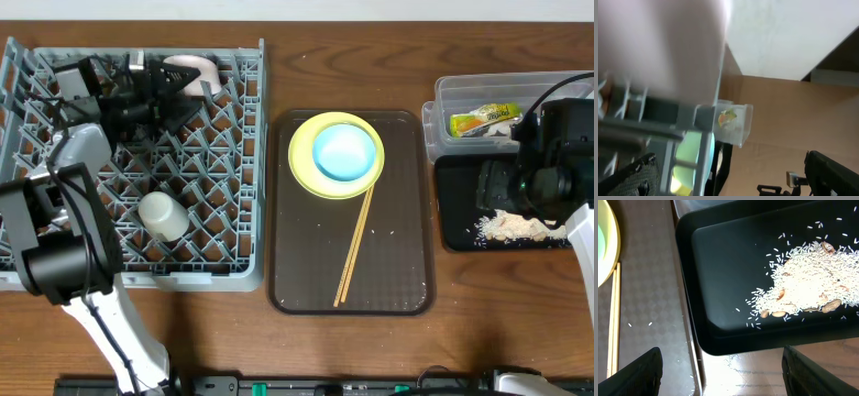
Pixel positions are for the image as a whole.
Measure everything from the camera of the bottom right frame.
Input: sideways move needed to align with the rice scraps at x=823, y=271?
Output: Right: 5.6 inches.
Input: What distance along the pointing axis separates the jaws from the rice scraps at x=823, y=271?
Output: 6.4 inches.
